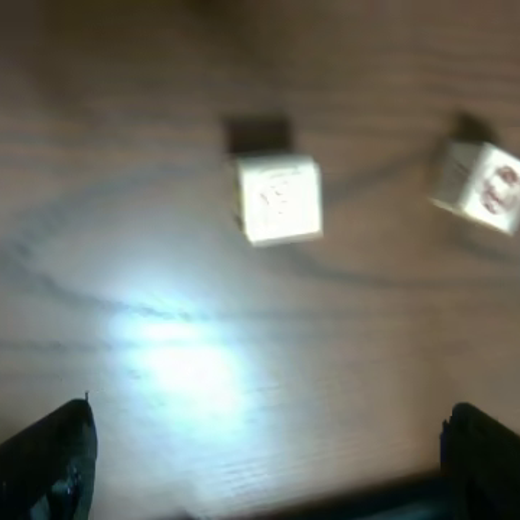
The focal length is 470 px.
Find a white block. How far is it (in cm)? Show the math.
Position in the image: (487, 187)
Edges: (470, 218), (500, 151)
Size in the image = √((500 - 470)² + (218 - 151)²) = 73 px
True size ≈ 3.1 cm
Distance = focal length · true size / size in the image = 470 · 3.1 / 73 = 20.0 cm
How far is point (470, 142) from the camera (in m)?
0.231
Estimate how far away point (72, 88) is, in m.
0.178
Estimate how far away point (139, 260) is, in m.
0.204
